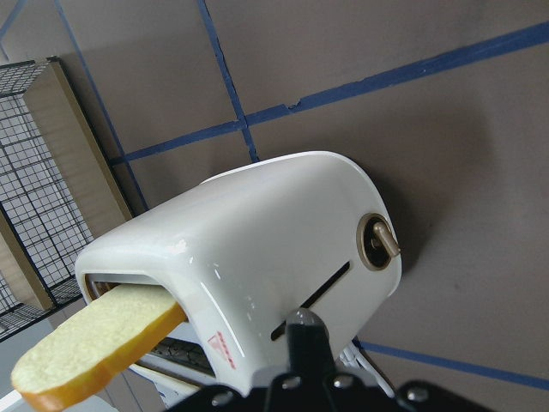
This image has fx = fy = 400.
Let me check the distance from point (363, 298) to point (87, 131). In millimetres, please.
456 millimetres.
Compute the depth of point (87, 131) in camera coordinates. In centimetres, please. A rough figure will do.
55 centimetres.
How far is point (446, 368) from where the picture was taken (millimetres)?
338 millimetres.
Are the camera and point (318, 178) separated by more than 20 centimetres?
Yes.
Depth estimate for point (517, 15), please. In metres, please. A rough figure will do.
0.21 metres.
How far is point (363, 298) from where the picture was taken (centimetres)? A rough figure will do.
26 centimetres.
